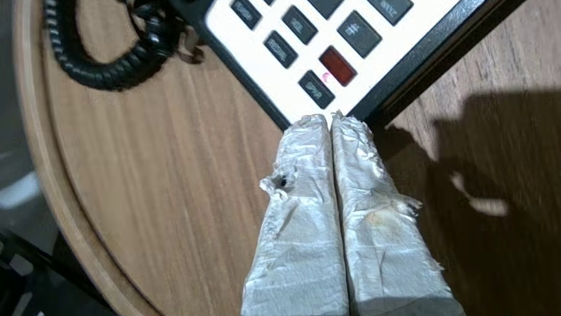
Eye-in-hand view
Question: Along the viewing direction, how far away is pixel (510, 171)?
(A) 914 millimeters
(B) 520 millimeters
(C) 168 millimeters
(D) 296 millimeters
Answer: C

Question: Say the depth of pixel (82, 248).
(A) 195 millimeters
(B) 388 millimeters
(C) 138 millimeters
(D) 275 millimeters
Answer: D

Question: Straight-line distance, pixel (433, 70) to pixel (186, 140)?
(A) 190 millimeters
(B) 134 millimeters
(C) 270 millimeters
Answer: B

Question: Pixel (186, 140) is how far from the camera?
(A) 108 millimeters
(B) 235 millimeters
Answer: B

Question: Quick one: depth of pixel (529, 303)?
(A) 116 millimeters
(B) 172 millimeters
Answer: B

Question: Estimate the camera's range to pixel (102, 101).
(A) 34 millimeters
(B) 133 millimeters
(C) 68 millimeters
(D) 263 millimeters
Answer: D

Question: Tell me whether pixel (408, 42) is closer to the camera than pixel (433, 70).
(A) Yes
(B) No
Answer: A

